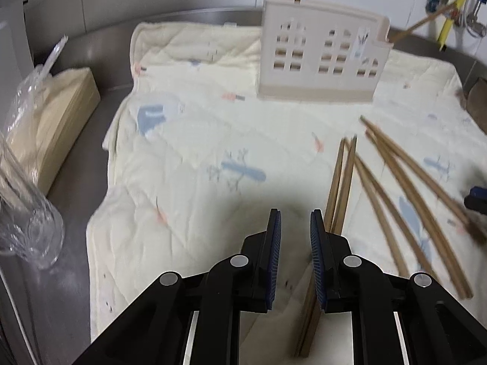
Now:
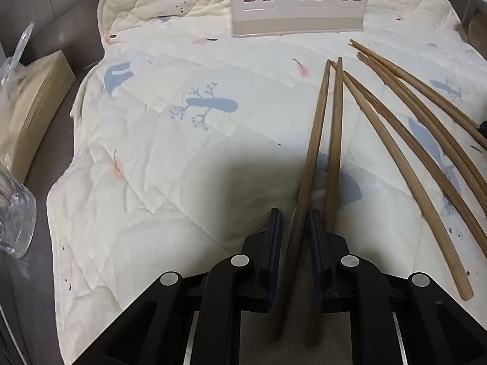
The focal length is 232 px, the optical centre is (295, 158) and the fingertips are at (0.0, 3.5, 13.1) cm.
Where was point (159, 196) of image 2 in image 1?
[202, 248]
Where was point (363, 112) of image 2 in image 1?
[364, 191]
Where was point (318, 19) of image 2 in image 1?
[334, 91]
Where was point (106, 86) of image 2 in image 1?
[140, 125]
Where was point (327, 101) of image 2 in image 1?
[339, 183]
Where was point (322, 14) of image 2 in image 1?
[339, 87]
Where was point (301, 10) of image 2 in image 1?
[322, 82]
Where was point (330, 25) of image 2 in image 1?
[344, 97]
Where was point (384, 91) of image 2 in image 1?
[383, 171]
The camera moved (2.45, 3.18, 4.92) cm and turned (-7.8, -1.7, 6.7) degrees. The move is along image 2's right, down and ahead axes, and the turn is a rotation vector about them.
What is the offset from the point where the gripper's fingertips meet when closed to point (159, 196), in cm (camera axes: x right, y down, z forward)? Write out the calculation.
Match in image 1: (202, 248)
Lens distortion: too large to triangulate
Depth ~ 12.7 cm
Right of the camera ~ -8.6 cm
Down from the camera ~ 2.5 cm
Offset = (right, down, depth) - fingertips = (-8.6, 2.5, 12.7) - (0.0, 3.5, 13.1) = (-8.6, -1.0, -0.4) cm
Between the fingers? no
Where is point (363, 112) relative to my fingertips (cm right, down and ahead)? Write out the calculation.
Match in image 1: (364, 191)
Lens distortion: too large to triangulate
Depth ~ 18.3 cm
Right of the camera ~ 5.6 cm
Down from the camera ~ -3.8 cm
Offset = (right, down, depth) - fingertips = (5.6, -3.8, 18.3) - (0.0, 3.5, 13.1) = (5.6, -7.3, 5.2) cm
Between the fingers? no
